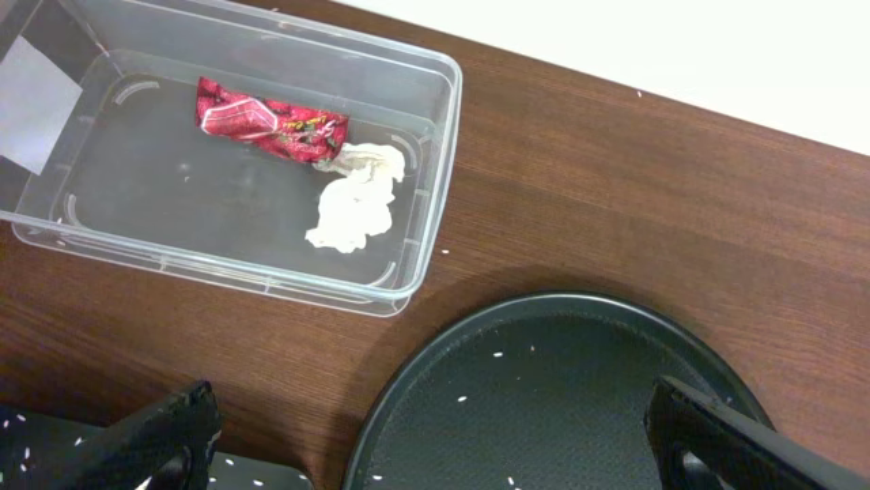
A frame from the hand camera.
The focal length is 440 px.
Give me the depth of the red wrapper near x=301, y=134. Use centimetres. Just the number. 38.1
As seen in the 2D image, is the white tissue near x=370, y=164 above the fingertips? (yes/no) yes
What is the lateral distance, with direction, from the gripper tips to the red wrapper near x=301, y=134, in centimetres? left 11.8
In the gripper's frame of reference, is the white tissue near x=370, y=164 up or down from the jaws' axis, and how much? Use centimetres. down 3.0
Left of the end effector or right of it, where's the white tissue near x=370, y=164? left
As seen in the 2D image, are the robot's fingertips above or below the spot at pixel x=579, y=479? above
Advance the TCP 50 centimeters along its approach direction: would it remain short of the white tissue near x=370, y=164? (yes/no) no
